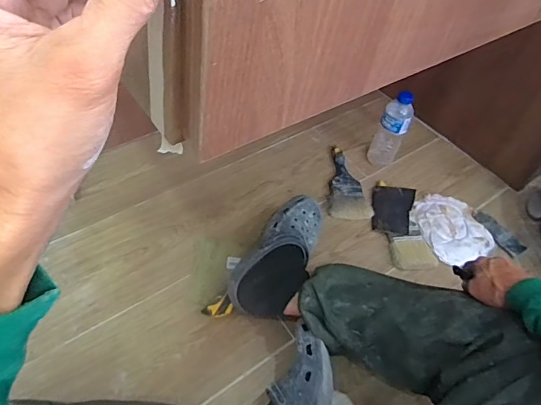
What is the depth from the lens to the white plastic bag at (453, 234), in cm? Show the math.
Edges: (427, 195), (474, 260)
Actual size across the view ≈ 18.2 cm
Apparent size = √((474 − 427)² + (260 − 195)²) = 80 px
Focal length ≈ 440 px
Depth = focal length × actual size ÷ apparent size = 440 × 18.2 ÷ 80 = 100.1 cm
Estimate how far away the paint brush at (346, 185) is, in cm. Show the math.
Edges: (339, 147), (338, 218)
Actual size across the view ≈ 17.1 cm
Apparent size = √((339 − 338)² + (218 − 147)²) = 71 px
Depth = focal length × actual size ÷ apparent size = 440 × 17.1 ÷ 71 = 106.0 cm
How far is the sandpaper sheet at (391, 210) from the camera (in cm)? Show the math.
Edges: (393, 186), (393, 237)
Actual size across the view ≈ 11.4 cm
Apparent size = 237 − 186 = 51 px
Depth = focal length × actual size ÷ apparent size = 440 × 11.4 ÷ 51 = 98.4 cm
